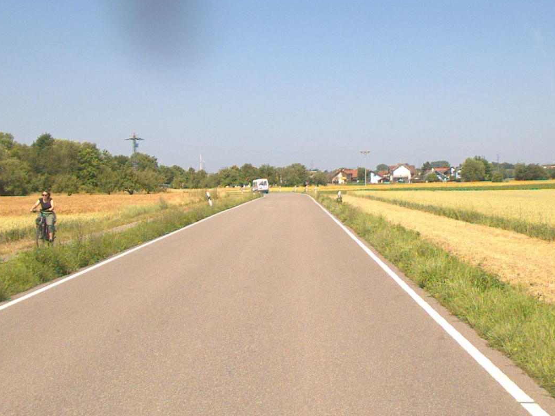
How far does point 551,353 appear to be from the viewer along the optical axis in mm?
6882

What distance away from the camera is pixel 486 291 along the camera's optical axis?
10.5 meters

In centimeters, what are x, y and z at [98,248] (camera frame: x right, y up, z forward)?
(-377, -81, 1821)

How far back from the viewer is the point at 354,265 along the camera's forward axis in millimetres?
15533

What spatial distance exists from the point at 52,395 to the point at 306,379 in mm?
1894

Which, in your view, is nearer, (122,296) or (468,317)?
(468,317)

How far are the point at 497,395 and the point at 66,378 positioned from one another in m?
3.38

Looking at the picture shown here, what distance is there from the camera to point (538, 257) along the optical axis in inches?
798

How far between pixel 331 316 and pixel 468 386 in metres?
3.42

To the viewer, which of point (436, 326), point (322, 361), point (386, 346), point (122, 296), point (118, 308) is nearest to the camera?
point (322, 361)

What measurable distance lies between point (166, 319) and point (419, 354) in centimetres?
320

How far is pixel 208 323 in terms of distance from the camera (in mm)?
9143

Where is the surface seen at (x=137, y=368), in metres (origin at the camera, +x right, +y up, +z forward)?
(-1.15, -1.26, 7.13)

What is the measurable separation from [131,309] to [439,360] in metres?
4.50

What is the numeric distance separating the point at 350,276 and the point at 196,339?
228 inches

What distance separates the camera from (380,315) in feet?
32.4

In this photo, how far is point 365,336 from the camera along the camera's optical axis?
839 centimetres

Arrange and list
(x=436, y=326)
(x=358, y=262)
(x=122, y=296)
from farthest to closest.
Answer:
(x=358, y=262) → (x=122, y=296) → (x=436, y=326)

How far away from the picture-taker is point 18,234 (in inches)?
1138

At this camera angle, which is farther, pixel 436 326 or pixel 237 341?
pixel 436 326

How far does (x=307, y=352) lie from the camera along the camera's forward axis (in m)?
7.67

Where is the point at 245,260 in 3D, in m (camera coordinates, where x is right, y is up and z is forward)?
(-0.60, -0.95, 16.36)

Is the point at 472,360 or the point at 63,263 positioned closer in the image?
the point at 472,360
